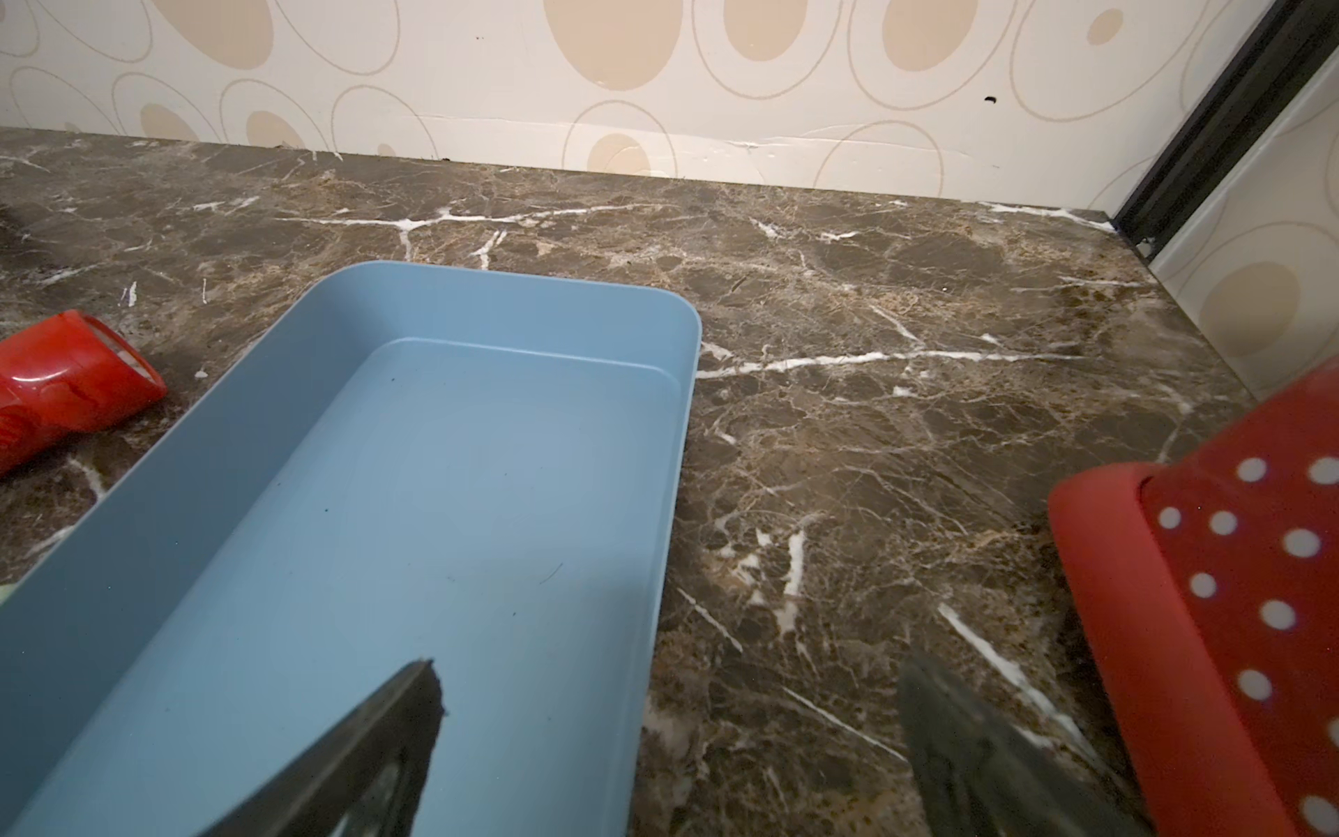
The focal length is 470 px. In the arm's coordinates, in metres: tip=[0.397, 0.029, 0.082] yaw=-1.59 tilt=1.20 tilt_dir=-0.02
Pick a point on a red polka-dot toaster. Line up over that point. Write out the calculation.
Red polka-dot toaster: at (1201, 545)
Spot straight below the gripper: (669, 748)
Offset right in the picture: about 0.150 m
Offset up in the picture: about 0.038 m
Picture right, in the arm's axes = (cos(yaw), sin(yaw)) = (cos(-1.59), sin(-1.59)) = (-0.019, -1.000)
Picture up, in the arm's axes = (-sin(yaw), cos(yaw)) = (1.000, -0.019)
Move = offset right * picture right + offset up * picture up = 0.150 * (-0.019, -1.000) + 0.038 * (1.000, -0.019) = (0.035, -0.151) m
Goal = tip + move = (0.397, 0.029) + (0.035, -0.151) = (0.432, -0.122) m
Distance to move = sqrt(0.035^2 + (-0.151)^2) = 0.155 m
Lined up before moving (within 0.02 m)? 0.155 >= 0.02, so no
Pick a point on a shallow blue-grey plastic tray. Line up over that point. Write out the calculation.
Shallow blue-grey plastic tray: at (411, 489)
Spot straight below the gripper: (669, 748)
Offset right in the picture: about -0.111 m
Offset up in the picture: about 0.086 m
Picture right, in the arm's axes = (cos(yaw), sin(yaw)) = (cos(-1.59), sin(-1.59)) = (-0.019, -1.000)
Picture up, in the arm's axes = (-sin(yaw), cos(yaw)) = (1.000, -0.019)
Move = offset right * picture right + offset up * picture up = -0.111 * (-0.019, -1.000) + 0.086 * (1.000, -0.019) = (0.088, 0.109) m
Goal = tip + move = (0.397, 0.029) + (0.088, 0.109) = (0.485, 0.138) m
Distance to move = sqrt(0.088^2 + 0.109^2) = 0.140 m
Lined up before moving (within 0.02 m)? 0.140 >= 0.02, so no
